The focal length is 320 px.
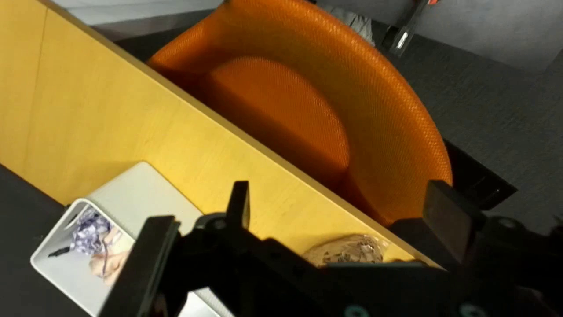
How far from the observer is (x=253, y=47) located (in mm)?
638

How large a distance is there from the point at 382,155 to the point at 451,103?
78.4 centimetres

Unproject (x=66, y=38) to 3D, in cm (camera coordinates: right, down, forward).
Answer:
(-38.7, -21.7, 58.2)

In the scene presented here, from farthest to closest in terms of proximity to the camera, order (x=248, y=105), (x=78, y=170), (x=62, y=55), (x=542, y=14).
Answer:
(x=248, y=105) → (x=78, y=170) → (x=62, y=55) → (x=542, y=14)

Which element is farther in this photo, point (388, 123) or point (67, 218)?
point (67, 218)

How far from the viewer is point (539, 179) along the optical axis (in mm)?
1244

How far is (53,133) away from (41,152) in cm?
8.0

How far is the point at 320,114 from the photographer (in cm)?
83.6

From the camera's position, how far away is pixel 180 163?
63.6 cm

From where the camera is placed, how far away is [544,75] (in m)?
1.07

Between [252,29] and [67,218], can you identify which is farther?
[67,218]

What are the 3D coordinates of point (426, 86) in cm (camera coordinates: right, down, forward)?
(53.5, -26.5, 118.8)

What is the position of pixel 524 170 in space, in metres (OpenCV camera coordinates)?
(0.937, 0.045, 1.240)

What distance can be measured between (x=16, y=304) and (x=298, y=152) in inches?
30.83

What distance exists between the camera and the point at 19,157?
76.0 centimetres

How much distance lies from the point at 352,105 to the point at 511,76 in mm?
870

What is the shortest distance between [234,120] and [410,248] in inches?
21.95

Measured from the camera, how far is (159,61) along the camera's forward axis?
2.120 feet

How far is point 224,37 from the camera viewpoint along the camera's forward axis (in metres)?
0.59

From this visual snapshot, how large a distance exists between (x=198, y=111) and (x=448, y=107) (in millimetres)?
995

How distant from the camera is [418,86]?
1.19 m

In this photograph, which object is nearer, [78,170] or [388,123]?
[388,123]

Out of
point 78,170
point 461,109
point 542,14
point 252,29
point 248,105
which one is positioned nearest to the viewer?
point 542,14
